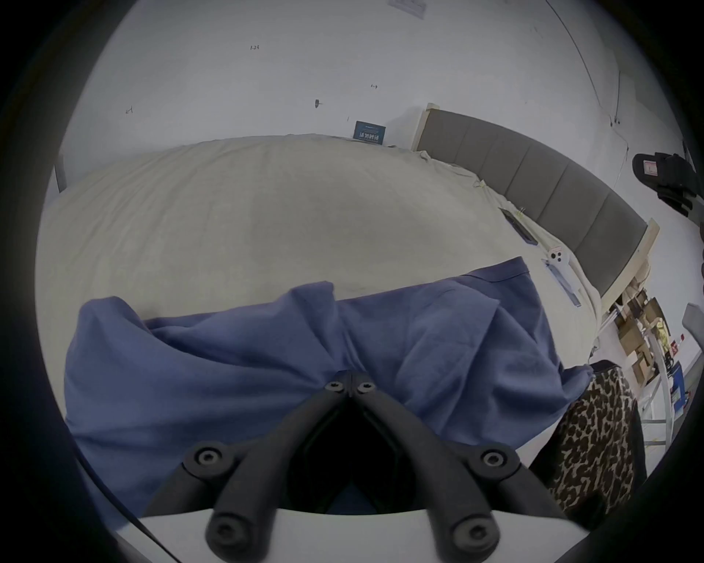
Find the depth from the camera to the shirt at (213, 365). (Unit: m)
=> Close to 0.099 m.
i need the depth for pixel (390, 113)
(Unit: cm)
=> Pixel (390, 113) sits about 87.8 cm away.
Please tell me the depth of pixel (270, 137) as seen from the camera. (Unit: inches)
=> Depth: 27.0 in.
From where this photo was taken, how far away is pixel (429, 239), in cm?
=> Roughly 27.7 cm from the viewpoint.
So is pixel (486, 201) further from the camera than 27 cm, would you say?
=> Yep
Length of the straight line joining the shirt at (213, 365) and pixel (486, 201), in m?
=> About 0.716 m.
